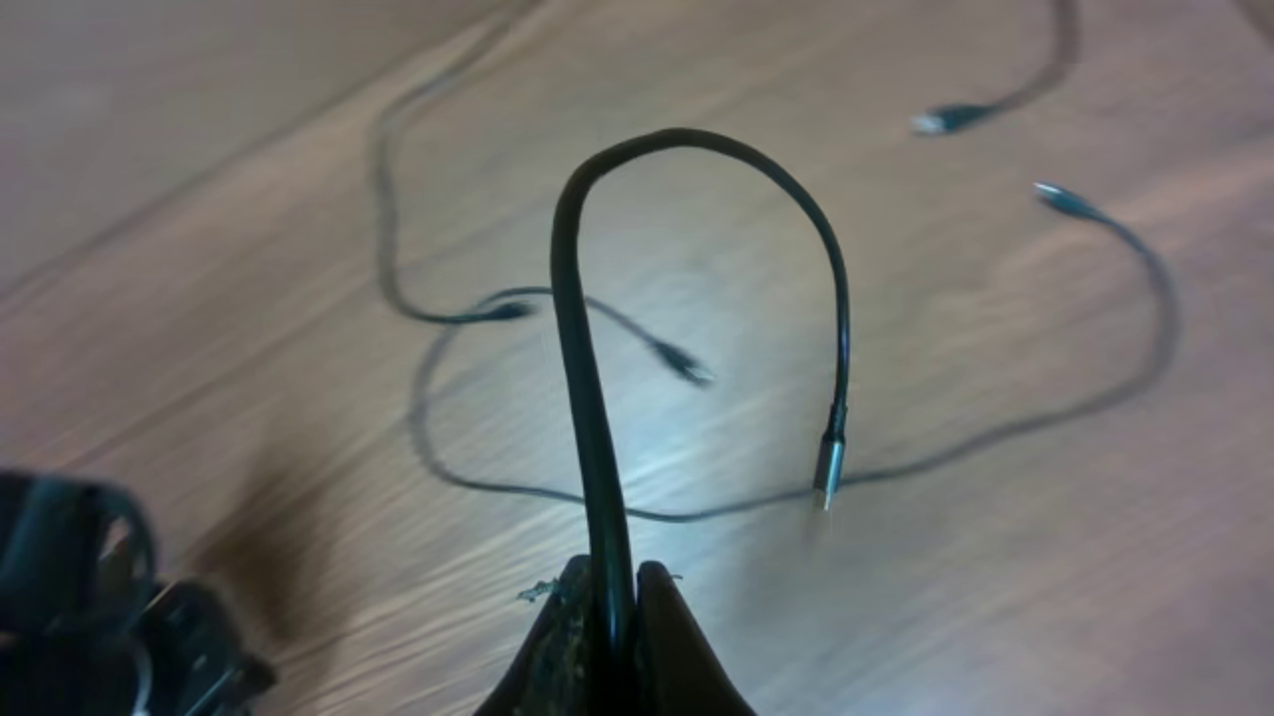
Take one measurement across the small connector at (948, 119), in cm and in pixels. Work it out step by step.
Actual size ≈ 5.7 cm
Endpoints: (912, 125), (992, 112)
Size in the image = √((992 − 912)² + (125 − 112)²) = 81 px
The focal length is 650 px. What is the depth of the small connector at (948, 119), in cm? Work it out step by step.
Distance = focal length × actual size ÷ size in the image = 650 × 5.7 ÷ 81 = 45.7 cm
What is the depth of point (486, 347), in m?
0.479
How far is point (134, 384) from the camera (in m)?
0.511
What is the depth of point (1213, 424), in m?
0.411
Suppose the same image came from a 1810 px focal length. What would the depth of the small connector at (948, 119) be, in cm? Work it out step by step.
Distance = focal length × actual size ÷ size in the image = 1810 × 5.7 ÷ 81 = 127.4 cm
